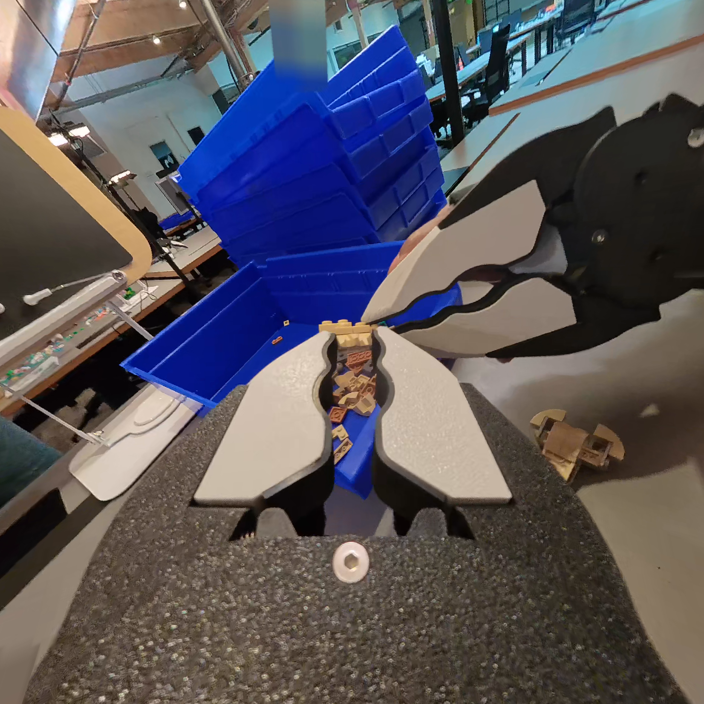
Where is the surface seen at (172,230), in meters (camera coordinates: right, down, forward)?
(-2.032, -1.373, 3.480)

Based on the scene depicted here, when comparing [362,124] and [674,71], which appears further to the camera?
[674,71]

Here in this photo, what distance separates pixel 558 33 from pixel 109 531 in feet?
21.64

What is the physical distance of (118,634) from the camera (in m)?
0.04

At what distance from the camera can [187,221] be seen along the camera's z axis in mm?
3539

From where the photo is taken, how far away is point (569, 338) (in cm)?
13.7

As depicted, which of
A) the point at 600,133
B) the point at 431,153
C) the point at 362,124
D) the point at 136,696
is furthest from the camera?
the point at 431,153

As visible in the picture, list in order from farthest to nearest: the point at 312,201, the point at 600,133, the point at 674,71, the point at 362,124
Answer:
1. the point at 674,71
2. the point at 312,201
3. the point at 362,124
4. the point at 600,133

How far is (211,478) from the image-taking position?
6.7cm

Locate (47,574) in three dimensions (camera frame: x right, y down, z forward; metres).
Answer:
(-0.289, 0.212, 0.289)

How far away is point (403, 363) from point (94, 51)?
7.61 m

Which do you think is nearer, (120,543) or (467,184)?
(120,543)

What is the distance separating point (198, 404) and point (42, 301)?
26.9 centimetres

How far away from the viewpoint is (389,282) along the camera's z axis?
0.15 m

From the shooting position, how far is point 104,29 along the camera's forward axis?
429.4 cm

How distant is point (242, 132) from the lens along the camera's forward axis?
323 mm

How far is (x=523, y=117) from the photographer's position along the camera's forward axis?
1.13 m

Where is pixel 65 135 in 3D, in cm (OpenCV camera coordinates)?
(-109.2, -82.6, 118.0)

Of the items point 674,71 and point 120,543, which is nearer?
point 120,543

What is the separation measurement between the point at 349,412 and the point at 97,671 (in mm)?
256

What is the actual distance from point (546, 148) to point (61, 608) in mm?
457

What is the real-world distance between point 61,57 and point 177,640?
7.29m

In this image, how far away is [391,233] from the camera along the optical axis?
35.7cm
